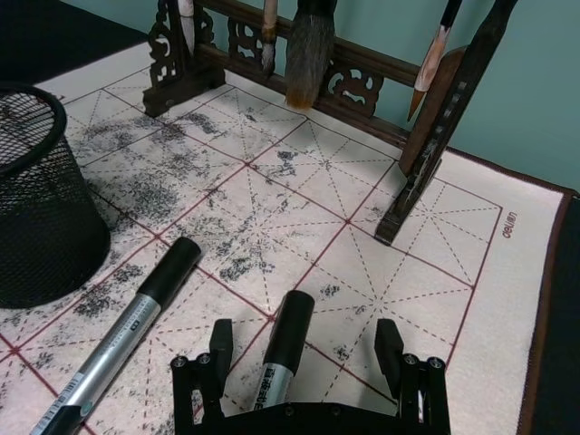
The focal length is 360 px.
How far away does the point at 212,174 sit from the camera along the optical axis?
29.6cm

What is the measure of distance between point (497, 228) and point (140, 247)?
27.1cm

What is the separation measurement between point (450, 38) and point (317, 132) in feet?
0.463

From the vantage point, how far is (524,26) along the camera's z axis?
0.277m

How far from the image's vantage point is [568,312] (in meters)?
0.234

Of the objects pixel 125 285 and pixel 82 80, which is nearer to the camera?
pixel 125 285

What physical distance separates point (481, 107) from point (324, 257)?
0.212 meters

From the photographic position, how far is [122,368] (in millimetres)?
191

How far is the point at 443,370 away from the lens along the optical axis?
0.429ft

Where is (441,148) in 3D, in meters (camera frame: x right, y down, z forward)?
(0.103, -0.047, 0.238)

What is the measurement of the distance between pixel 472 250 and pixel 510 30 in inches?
7.06

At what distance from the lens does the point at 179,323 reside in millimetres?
210

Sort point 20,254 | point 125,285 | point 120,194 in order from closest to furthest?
point 20,254 → point 125,285 → point 120,194

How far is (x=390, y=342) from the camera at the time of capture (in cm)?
14.8

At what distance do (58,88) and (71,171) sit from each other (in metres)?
0.239

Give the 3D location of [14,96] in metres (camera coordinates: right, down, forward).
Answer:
(-0.155, -0.069, 0.200)

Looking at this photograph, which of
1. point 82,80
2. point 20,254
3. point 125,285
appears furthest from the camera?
point 82,80

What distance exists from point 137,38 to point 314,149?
31.1cm

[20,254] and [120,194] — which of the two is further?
[120,194]

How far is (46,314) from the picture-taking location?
8.12 inches

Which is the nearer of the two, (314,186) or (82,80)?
(314,186)

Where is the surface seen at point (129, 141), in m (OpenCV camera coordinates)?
(-0.142, -0.068, 0.318)

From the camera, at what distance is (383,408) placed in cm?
18.9
